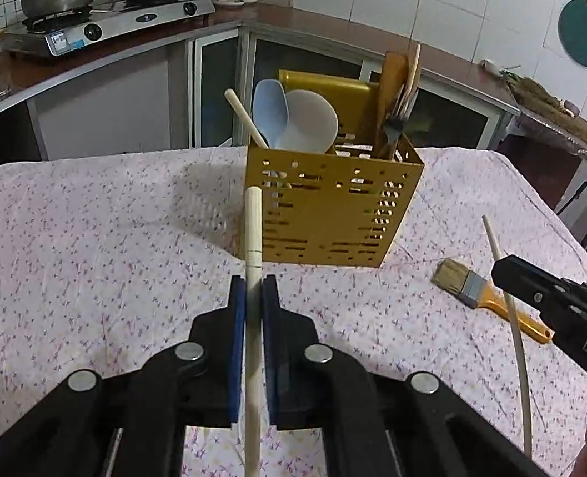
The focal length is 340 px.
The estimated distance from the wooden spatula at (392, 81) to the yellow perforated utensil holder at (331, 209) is 13.5 cm.
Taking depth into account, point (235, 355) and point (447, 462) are 5.6 cm apart.
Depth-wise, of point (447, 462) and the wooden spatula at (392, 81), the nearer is point (447, 462).
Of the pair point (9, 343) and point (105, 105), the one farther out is point (105, 105).
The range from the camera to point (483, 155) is 59.8 cm.
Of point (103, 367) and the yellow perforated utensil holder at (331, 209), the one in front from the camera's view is point (103, 367).
